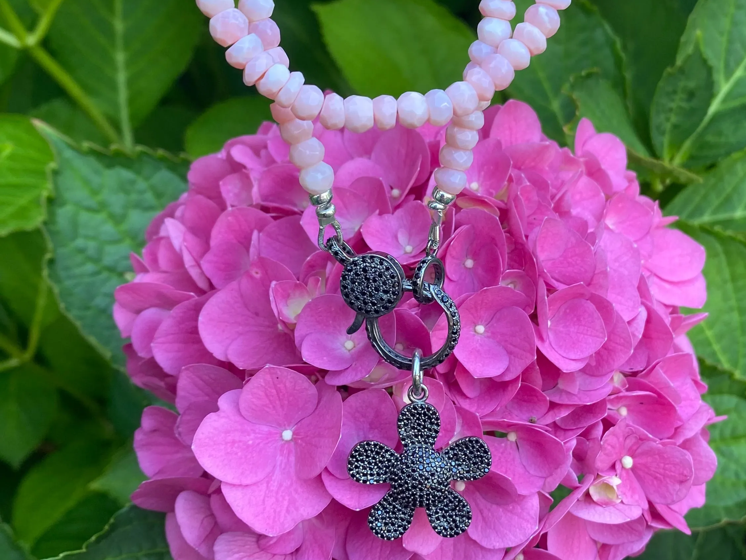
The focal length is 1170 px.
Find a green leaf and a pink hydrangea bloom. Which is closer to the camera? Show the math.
Green leaf: at (102, 229), depth: about 40.6 cm
Pink hydrangea bloom: at (504, 382), depth: about 30.3 cm
Depths: 30.3 < 40.6
Closer: pink hydrangea bloom
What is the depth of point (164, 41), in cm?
50.3
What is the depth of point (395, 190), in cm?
33.0
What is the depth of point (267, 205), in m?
0.33
